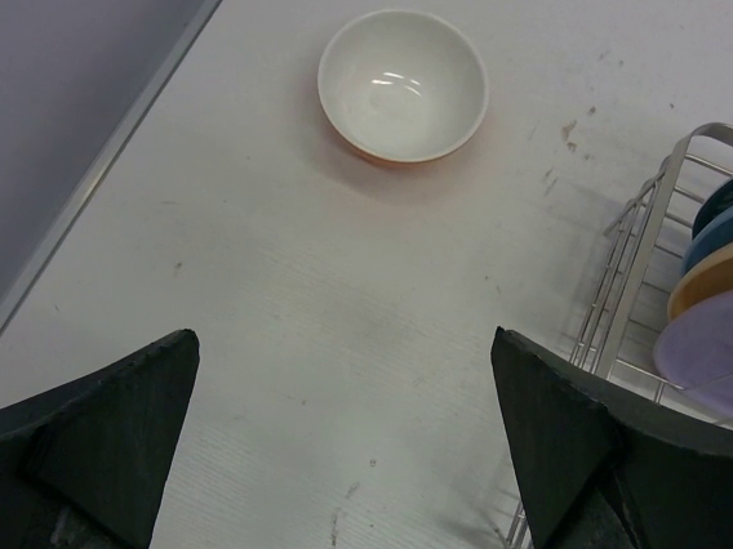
Input: I need the actual distance from the surface at (515,177) to the grey wall at (52,99), not the on-screen one. Answer in millimeters.
Output: 342mm
Input: I need the actual distance from the surface at (480,492) to the surface at (472,303), not the on-screen one. Answer in millimeters.
Output: 130mm
Input: I need the actual distance from the surface at (404,531) to the surface at (109,295), not the on-screen one. Answer in millimeters.
Output: 256mm
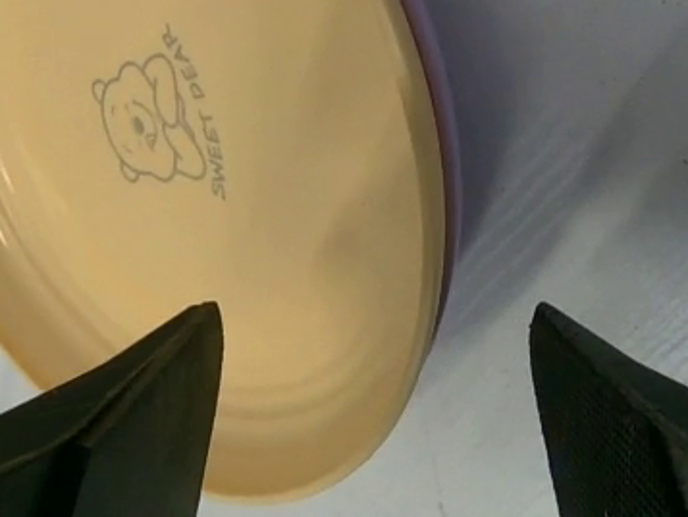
Input: I need the actual distance from the surface at (114,24) to the lavender plate at (436,124), not the on-screen one. Answer in millimeters.
Output: 107mm
Input: I need the actual distance from the surface at (64,340) to the surface at (158,448), not the on-screen one. Answer in millimeters.
Output: 150mm
Input: I need the actual distance from the surface at (683,323) to the surface at (430,498), not the on-screen one. Answer in millimeters.
Output: 97mm
